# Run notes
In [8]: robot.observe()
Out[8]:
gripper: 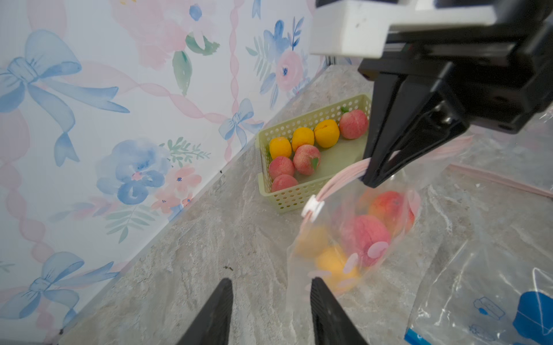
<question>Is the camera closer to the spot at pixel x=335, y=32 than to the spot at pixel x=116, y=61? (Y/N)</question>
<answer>Y</answer>
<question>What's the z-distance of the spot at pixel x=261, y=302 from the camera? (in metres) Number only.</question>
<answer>0.338</answer>
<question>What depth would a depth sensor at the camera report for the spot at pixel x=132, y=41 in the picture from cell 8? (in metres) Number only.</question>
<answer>0.383</answer>
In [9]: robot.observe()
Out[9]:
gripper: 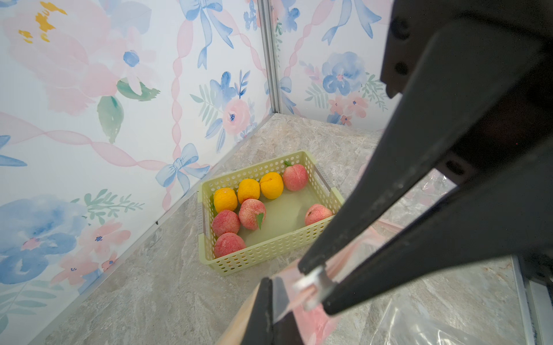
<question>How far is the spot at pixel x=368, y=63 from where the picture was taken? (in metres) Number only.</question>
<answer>0.619</answer>
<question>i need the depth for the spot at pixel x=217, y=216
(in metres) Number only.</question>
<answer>0.432</answer>
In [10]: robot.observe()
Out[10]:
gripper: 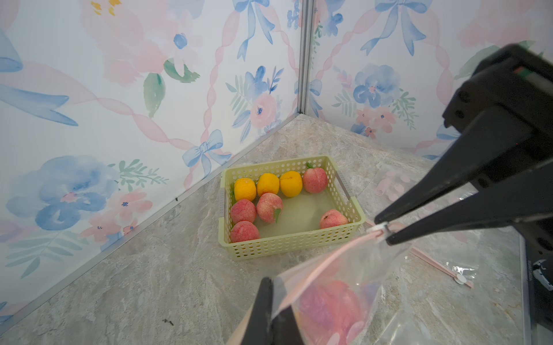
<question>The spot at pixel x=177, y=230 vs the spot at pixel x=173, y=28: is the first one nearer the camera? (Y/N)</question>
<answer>N</answer>
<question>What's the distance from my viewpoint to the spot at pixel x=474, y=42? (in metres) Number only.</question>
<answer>0.485</answer>
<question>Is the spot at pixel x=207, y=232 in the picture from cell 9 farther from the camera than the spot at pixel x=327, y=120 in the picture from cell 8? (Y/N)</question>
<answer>N</answer>
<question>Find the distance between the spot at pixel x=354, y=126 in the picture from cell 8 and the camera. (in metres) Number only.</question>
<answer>0.463</answer>
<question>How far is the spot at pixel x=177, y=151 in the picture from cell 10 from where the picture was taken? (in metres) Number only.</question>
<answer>0.523</answer>
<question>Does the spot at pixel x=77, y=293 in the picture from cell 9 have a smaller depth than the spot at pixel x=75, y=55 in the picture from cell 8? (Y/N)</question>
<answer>N</answer>
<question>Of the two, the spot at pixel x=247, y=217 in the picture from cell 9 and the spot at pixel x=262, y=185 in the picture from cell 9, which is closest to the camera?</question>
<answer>spot at pixel x=247, y=217 in the picture from cell 9</answer>
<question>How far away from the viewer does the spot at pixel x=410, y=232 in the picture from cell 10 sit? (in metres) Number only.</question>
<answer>0.111</answer>
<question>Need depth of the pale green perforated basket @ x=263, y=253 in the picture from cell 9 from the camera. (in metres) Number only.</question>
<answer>0.385</answer>
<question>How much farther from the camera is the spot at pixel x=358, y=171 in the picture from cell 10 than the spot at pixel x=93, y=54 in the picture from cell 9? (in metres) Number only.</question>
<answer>0.238</answer>
